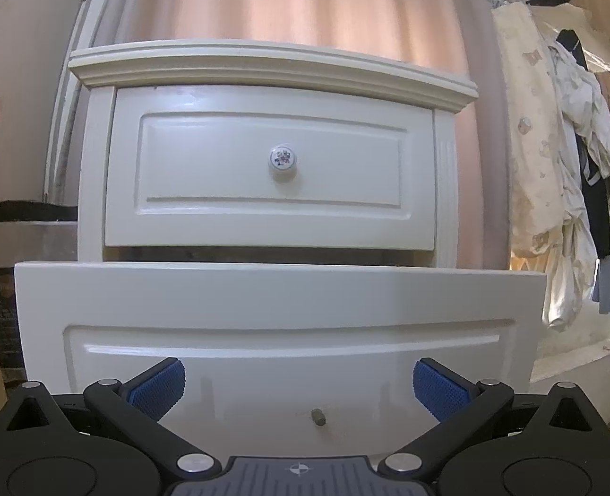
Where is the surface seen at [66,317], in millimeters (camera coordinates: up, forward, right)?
(-39, 173, -141)

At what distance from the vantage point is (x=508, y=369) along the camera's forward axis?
24.0 centimetres

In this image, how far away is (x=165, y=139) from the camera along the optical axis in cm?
35.8

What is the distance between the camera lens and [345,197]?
1.316 feet

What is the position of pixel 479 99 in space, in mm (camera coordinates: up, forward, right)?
(467, 931, 536)

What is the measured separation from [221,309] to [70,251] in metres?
0.409

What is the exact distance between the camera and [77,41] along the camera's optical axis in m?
0.747

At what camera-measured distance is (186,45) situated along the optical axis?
0.327m

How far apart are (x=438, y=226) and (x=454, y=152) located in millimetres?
104

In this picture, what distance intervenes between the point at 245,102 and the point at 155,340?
289 millimetres

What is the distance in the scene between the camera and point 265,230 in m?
0.383

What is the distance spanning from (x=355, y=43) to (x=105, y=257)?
0.906 m

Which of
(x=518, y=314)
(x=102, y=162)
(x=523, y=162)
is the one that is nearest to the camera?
(x=518, y=314)

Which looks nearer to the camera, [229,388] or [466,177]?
[229,388]

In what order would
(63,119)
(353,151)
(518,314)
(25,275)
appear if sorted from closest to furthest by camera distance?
(25,275)
(518,314)
(353,151)
(63,119)

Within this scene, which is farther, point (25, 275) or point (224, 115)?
point (224, 115)

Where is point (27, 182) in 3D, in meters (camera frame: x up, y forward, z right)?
(0.176, 0.659, -0.675)

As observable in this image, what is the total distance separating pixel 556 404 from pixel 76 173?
3.036 ft

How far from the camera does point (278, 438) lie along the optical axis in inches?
7.95

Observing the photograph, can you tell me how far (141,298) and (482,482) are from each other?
0.184 metres

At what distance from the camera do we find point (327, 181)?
1.301 feet

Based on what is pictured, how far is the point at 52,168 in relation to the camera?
2.479ft

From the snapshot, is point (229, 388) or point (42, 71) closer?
point (229, 388)
